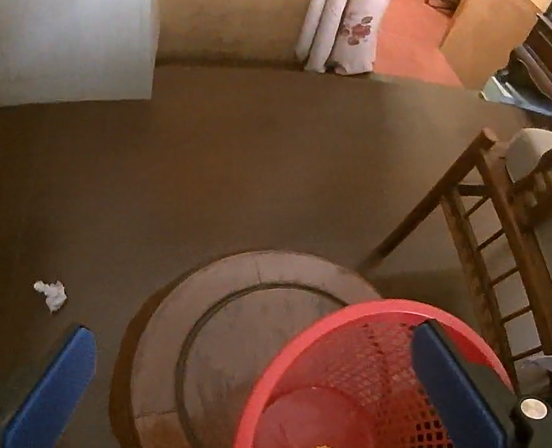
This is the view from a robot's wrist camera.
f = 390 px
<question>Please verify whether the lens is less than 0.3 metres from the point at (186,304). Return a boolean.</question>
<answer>False</answer>
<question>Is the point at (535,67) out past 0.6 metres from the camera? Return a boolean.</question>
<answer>True</answer>
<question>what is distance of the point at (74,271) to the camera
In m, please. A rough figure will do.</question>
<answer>0.76</answer>
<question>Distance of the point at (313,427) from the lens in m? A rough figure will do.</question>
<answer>0.35</answer>
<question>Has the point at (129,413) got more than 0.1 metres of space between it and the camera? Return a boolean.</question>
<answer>True</answer>
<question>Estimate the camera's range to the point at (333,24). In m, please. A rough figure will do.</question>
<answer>1.29</answer>
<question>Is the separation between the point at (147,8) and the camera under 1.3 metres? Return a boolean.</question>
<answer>True</answer>
